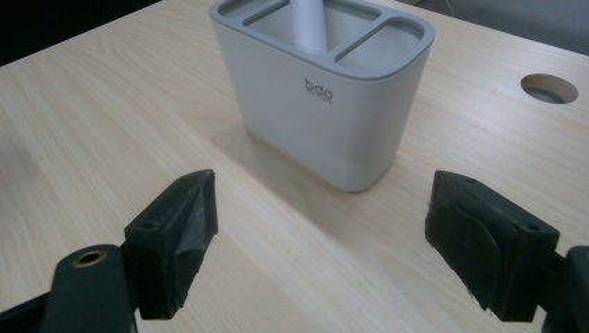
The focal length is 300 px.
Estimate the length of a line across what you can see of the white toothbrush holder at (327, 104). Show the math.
Physical span ≈ 14.2 cm
Edges: (221, 50), (409, 112)
Span in pixels = sqrt((409 - 221)^2 + (112 - 50)^2) = 198 px
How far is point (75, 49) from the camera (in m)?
0.422
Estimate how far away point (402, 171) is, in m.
0.256
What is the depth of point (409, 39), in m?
0.192
